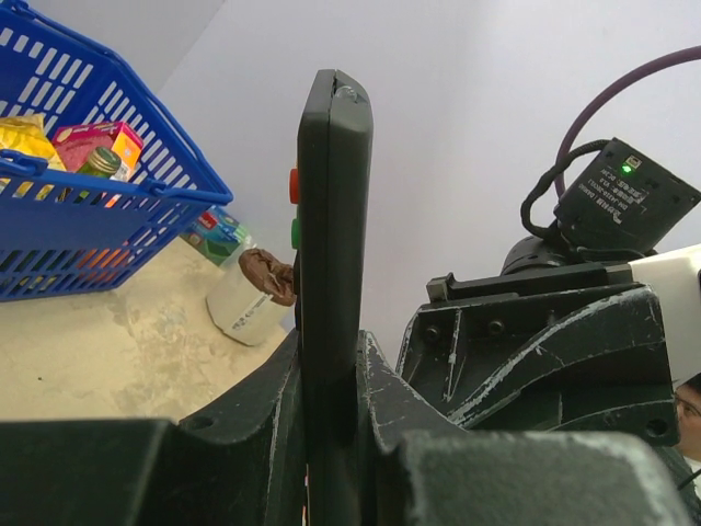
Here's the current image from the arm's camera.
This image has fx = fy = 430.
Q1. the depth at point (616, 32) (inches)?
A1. 25.9 inches or so.

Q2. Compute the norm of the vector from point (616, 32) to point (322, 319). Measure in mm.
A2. 791 millimeters or so.

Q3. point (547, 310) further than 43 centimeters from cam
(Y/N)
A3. N

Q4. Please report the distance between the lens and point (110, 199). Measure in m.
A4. Looks like 0.406 meters.

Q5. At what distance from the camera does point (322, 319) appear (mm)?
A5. It's about 97 millimeters away.

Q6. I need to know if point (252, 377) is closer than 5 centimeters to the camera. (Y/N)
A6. N

